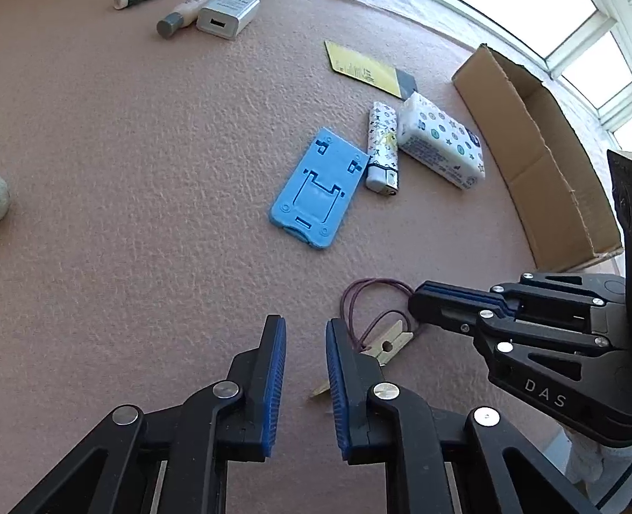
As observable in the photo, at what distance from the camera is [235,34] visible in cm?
20.8

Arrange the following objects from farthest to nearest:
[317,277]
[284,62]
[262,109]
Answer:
[284,62] → [262,109] → [317,277]

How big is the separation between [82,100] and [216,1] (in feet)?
0.434

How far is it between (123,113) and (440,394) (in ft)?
0.823

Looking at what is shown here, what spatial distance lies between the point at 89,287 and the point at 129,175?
0.203ft

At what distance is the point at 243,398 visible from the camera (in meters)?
0.078

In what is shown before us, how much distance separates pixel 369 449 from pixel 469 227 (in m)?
0.213

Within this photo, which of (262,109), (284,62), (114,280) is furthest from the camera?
(284,62)

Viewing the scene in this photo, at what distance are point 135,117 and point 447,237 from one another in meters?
0.220

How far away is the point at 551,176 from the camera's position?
0.237 metres

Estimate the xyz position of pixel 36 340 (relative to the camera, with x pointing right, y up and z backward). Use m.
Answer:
(-0.123, -0.040, -0.104)

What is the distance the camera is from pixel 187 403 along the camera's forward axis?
7.1 centimetres

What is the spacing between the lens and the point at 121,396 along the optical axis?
11.5 cm

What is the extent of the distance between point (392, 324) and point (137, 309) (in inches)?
5.20

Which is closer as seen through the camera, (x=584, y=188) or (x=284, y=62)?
(x=284, y=62)

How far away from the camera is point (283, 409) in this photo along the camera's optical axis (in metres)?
0.141

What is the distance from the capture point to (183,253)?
0.148 metres

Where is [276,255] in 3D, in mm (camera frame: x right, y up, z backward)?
(-20, 1, -167)

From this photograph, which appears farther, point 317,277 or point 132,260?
point 317,277

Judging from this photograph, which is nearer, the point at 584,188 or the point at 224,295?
the point at 224,295

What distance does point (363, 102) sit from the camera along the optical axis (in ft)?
0.793

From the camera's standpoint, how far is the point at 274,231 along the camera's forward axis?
0.562 ft

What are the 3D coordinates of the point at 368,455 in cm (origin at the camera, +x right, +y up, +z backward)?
(1.3, -4.7, -6.8)
